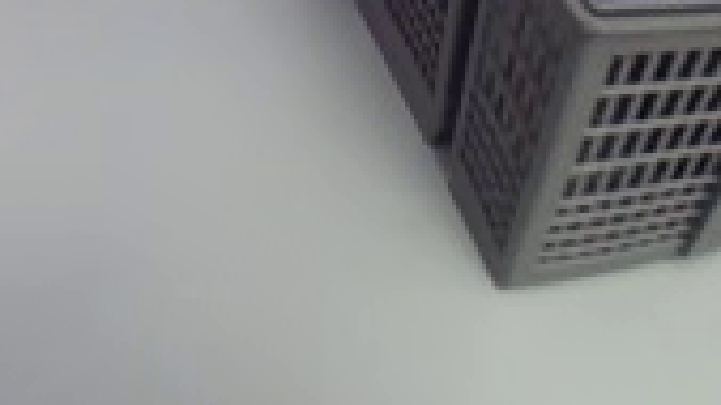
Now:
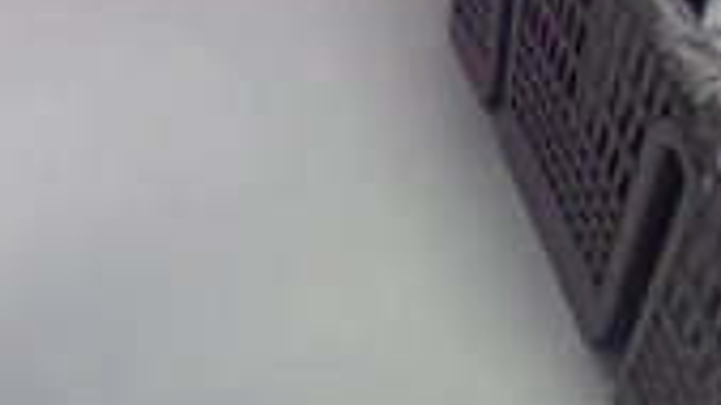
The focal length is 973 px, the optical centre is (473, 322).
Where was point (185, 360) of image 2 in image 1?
[74, 159]
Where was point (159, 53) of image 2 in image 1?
out of view
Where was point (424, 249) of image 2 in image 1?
[271, 74]
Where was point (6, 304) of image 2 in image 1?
out of view
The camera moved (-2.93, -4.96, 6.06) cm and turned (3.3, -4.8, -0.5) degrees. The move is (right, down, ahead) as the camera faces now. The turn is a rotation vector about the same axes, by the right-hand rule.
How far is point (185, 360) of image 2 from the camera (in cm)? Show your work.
Match in image 1: (74, 159)
Lens distortion: too large to triangulate
Estimated depth ≈ 26.7 cm
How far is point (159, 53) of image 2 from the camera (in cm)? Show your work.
Match in image 1: out of view, so can't triangulate
Estimated depth ≈ 33.7 cm
